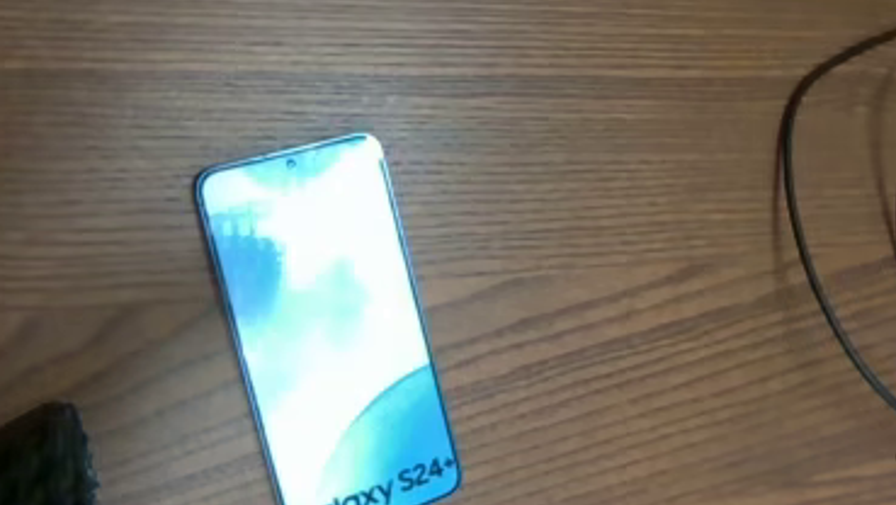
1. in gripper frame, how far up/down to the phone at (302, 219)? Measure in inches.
Down by 3.3 inches
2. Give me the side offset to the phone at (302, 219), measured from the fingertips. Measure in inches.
Left by 2.7 inches
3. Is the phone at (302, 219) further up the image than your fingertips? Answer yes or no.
Yes
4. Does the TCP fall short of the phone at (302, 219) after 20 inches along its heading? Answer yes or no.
No
